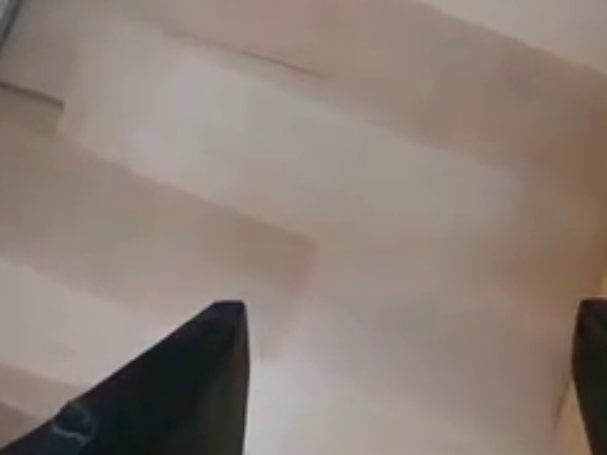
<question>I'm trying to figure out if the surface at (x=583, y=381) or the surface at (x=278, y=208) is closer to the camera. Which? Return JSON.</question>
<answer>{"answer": "surface at (x=583, y=381)"}</answer>
